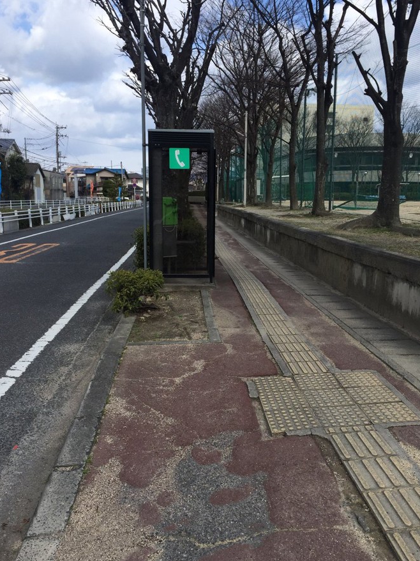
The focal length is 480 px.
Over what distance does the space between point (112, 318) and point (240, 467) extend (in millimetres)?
4184

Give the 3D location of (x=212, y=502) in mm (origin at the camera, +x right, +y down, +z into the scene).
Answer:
(13, 1258, 2667)

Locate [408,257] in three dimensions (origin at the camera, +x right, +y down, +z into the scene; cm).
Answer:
(252, -30, 602)

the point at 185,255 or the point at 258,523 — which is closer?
the point at 258,523

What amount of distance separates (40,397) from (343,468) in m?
2.67

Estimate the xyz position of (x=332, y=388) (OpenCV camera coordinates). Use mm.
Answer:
(1074, 950, 4133)

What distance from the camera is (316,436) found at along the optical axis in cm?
333

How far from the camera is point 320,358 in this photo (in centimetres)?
494

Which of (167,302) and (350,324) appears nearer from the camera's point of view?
(350,324)

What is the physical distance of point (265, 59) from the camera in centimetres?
2576

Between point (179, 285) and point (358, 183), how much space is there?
897 inches

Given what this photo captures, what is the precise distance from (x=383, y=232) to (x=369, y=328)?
5658 millimetres

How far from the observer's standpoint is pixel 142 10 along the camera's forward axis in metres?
7.68

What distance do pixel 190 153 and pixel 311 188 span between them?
23.6 meters

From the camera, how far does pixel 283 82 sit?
26.5 m

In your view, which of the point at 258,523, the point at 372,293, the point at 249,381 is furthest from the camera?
the point at 372,293

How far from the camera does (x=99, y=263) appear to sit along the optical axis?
12.5 meters

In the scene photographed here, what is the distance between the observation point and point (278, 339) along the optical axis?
18.2ft

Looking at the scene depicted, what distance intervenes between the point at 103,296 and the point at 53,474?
18.2 ft

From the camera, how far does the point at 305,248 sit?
10981 millimetres

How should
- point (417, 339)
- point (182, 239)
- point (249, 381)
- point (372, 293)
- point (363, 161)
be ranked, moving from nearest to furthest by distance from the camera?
1. point (249, 381)
2. point (417, 339)
3. point (372, 293)
4. point (182, 239)
5. point (363, 161)

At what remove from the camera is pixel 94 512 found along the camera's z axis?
2601 mm

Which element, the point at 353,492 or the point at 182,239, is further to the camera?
the point at 182,239
